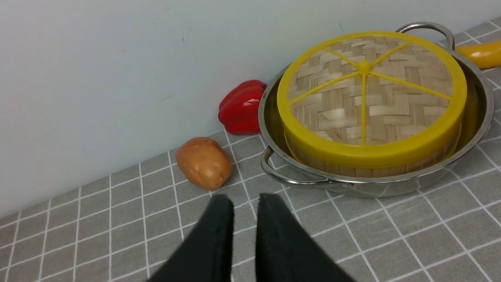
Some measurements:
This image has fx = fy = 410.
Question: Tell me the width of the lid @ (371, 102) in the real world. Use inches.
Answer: 8.3 inches

